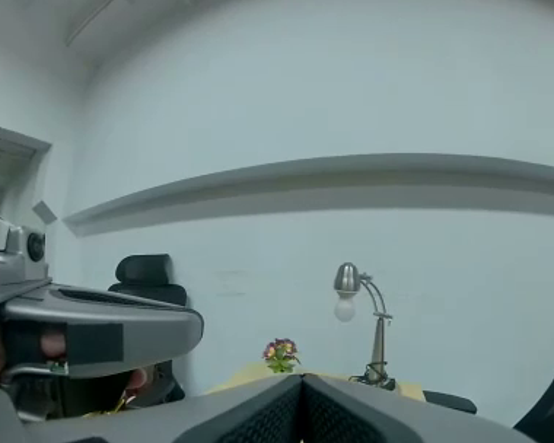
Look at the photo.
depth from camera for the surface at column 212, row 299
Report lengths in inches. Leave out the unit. 39.6
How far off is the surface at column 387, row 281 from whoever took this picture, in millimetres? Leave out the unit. 755
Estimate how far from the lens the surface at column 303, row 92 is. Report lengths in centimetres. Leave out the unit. 86.1
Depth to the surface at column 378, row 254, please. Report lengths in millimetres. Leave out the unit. 788
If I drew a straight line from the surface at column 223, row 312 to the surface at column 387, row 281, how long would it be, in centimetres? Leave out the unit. 74.3
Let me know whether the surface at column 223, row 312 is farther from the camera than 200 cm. no
